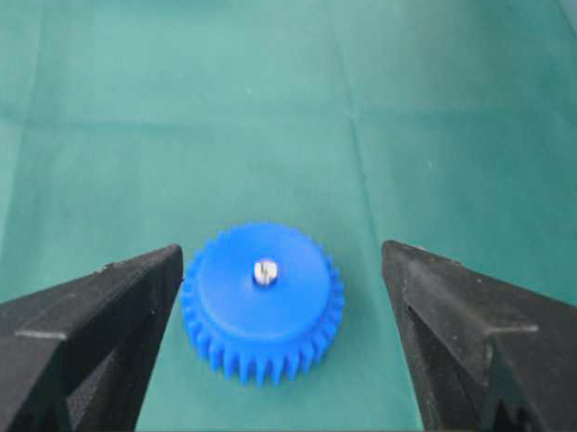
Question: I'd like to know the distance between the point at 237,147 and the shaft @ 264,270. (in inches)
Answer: 4.9 inches

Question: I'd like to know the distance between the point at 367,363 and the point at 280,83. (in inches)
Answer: 8.6 inches

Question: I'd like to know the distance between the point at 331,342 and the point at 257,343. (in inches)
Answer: 1.9 inches

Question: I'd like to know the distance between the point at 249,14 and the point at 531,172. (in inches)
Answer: 9.8 inches

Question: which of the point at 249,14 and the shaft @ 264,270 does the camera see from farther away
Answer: the point at 249,14

